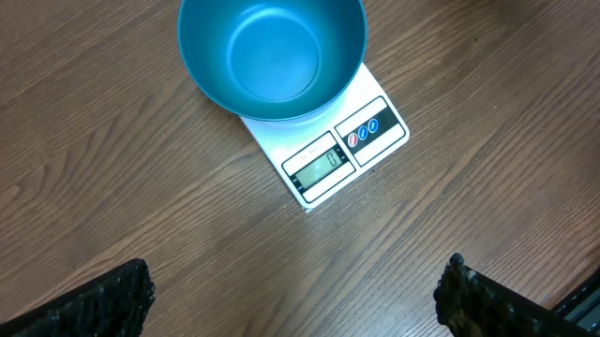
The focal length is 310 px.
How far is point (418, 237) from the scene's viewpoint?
0.359 meters

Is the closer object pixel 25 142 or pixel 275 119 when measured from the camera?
pixel 275 119

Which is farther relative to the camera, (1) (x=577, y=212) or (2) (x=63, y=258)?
(1) (x=577, y=212)

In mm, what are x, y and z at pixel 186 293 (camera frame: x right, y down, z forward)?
(-130, 141, 343)

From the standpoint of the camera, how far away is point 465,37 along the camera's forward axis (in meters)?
0.383

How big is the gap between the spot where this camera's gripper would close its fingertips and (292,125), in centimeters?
25.8

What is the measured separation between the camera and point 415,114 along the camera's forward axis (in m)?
0.371

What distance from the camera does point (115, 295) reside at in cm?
7.8

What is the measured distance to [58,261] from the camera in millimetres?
339

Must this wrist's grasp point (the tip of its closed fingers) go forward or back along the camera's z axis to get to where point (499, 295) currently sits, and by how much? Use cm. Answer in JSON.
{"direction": "back", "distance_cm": 2.3}

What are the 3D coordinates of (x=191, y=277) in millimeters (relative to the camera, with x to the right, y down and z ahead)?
(-124, 123, 344)

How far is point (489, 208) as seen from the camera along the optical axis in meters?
0.365

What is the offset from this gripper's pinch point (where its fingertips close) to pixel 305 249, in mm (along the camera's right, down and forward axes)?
(5, 59, 257)

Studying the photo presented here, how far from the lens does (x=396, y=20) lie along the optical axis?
381mm

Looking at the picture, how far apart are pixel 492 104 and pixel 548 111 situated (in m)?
0.073

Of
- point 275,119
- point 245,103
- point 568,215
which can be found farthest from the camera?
point 568,215

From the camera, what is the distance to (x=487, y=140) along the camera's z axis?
37.2 cm

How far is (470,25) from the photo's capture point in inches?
15.13

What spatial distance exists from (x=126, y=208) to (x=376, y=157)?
11.54 inches

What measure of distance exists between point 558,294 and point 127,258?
1.660ft

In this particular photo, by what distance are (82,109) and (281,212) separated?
0.264 m

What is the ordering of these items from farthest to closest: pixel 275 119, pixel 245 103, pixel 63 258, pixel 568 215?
1. pixel 568 215
2. pixel 63 258
3. pixel 245 103
4. pixel 275 119

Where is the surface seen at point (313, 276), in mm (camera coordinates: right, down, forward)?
(14, 124, 350)

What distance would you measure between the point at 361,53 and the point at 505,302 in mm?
241

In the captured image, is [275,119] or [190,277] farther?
[190,277]

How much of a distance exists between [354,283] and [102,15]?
44.2 cm

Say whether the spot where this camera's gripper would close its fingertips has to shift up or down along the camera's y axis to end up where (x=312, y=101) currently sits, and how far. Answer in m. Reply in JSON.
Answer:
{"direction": "up", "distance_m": 0.106}
